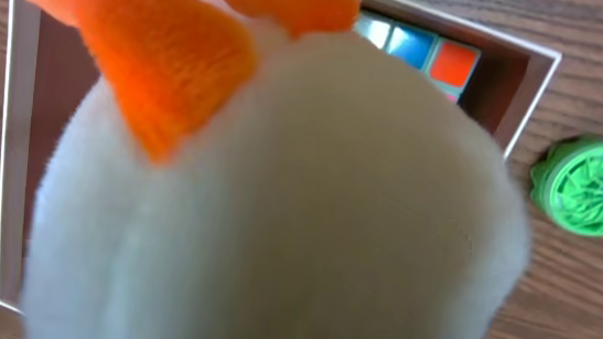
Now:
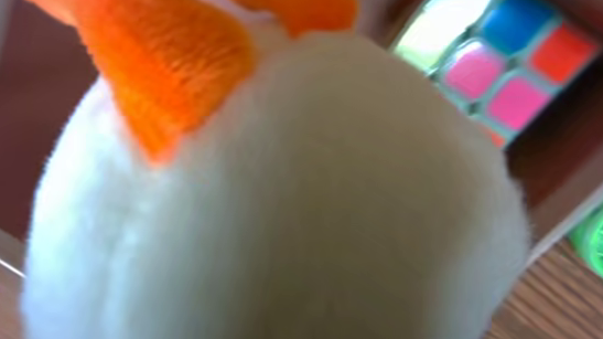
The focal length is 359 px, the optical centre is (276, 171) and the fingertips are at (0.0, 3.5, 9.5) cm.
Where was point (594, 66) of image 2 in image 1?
[478, 66]
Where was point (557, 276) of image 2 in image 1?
[543, 241]
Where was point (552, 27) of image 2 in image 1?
[438, 47]
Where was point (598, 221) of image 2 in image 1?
[550, 183]
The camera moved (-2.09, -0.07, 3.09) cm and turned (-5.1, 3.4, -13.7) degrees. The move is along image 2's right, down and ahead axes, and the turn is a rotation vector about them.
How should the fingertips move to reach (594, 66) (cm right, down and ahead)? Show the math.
Same point in image 1: (478, 66)
Lens distortion: small
With the camera's turn undone = (478, 66) rotated by (5.1, -3.4, 13.7) degrees = (478, 83)
Shift in x = 478 - 594 = -116 px
Pixels from centre = 478 - 276 = 202 px
Depth = (focal length × move right - pixels from centre × move ahead) / shift = (359 × (-2.09) - 202 × 3.09) / (-116) = (-750.31 - 624.18) / (-116) = -1374.49 / (-116) = 11.8 cm
Right of the camera ≈ 10.6 cm
Down from the camera ≈ -3.5 cm
Offset = (right, down, depth) - fingertips = (10.6, -3.5, 11.8) - (0.0, 3.5, 9.5) = (10.6, -7.0, 2.3) cm
Is that point where the fingertips would close? no
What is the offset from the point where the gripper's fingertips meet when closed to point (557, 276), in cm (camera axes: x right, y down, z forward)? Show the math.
Same point in image 1: (543, 241)
Lens distortion: small
With the camera's turn undone = (543, 241) rotated by (5.1, -3.4, 13.7) degrees = (488, 261)
Shift in x = 488 - 557 = -69 px
Pixels from centre = 488 - 276 = 212 px
Depth = (focal length × move right - pixels from centre × move ahead) / shift = (359 × (-2.09) - 212 × 3.09) / (-69) = (-750.31 - 655.08) / (-69) = -1405.39 / (-69) = 20.4 cm
Right of the camera ≈ 16.2 cm
Down from the camera ≈ 6.0 cm
Offset = (right, down, depth) - fingertips = (16.2, 6.0, 20.4) - (0.0, 3.5, 9.5) = (16.2, 2.5, 10.9) cm
Is that point where the fingertips would close? no
